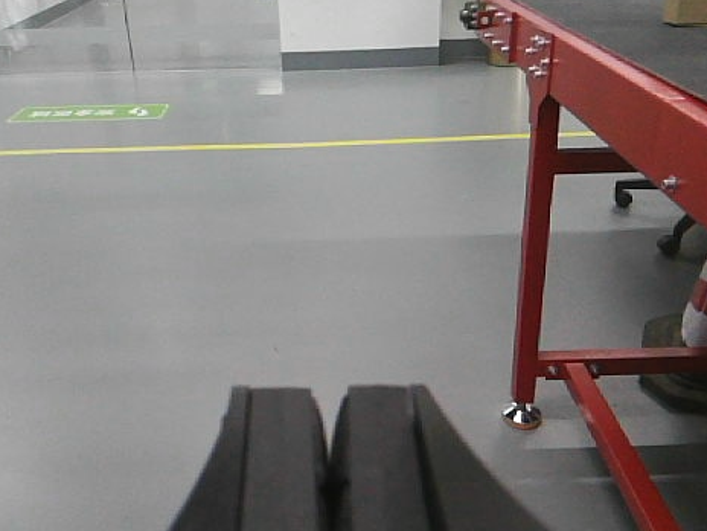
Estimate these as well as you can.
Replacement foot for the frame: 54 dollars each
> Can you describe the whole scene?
A wide grey floor fills most of the view, with a yellow line running across it and a green floor sign at the upper left. On the right stands a red metal frame with a dark top, and the wheeled base of a chair can be seen behind it. Two dark gripper fingers reach in from the bottom edge, and a white wall section with a grey base is at the back.
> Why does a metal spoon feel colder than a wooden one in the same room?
Metal conducts heat away from your hand faster than wood does.
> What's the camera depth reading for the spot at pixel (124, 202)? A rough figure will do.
around 9 ft
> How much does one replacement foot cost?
54 dollars
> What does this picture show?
It shows a smooth grey indoor floor with part of a red metal-framed table or conveyor on the right and dark gripper fingers at the bottom.
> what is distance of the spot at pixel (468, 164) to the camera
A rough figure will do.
around 9 ft
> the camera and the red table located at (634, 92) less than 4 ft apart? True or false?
true
